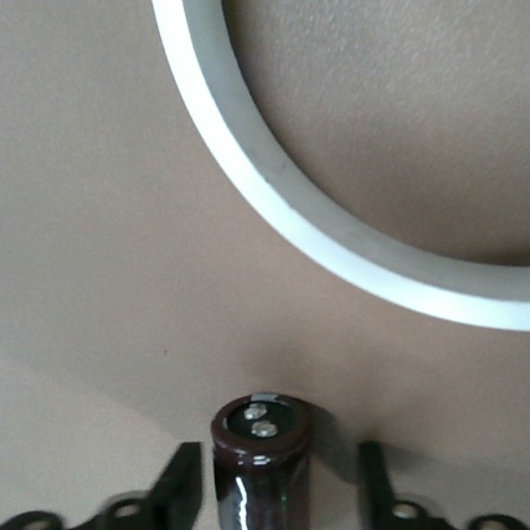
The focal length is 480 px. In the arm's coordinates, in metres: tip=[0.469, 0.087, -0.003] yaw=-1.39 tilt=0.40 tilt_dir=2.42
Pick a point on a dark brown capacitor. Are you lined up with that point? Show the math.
Dark brown capacitor: at (263, 495)
Where the gripper would land: (277, 485)
Offset right in the image ≈ 0.006 m (measured parallel to the ground, though from here the point appears left of the landing spot)
Offset up in the image ≈ 0.017 m (measured parallel to the ground, though from here the point appears below the landing spot)
Image right, in the arm's axes = (cos(yaw), sin(yaw)) = (cos(-1.39), sin(-1.39)) = (0.180, -0.984)
Image up, in the arm's axes = (-sin(yaw), cos(yaw)) = (0.984, 0.180)
Move = offset right * image right + offset up * image up = 0.006 * (0.180, -0.984) + 0.017 * (0.984, 0.180) = (0.018, -0.003) m
Target = tip + move = (0.469, 0.087) + (0.018, -0.003) = (0.487, 0.084) m
Length of the move = sqrt(0.018^2 + (-0.003)^2) = 0.018 m
Lined up (within 0.02 m)? 0.018 < 0.02, so yes
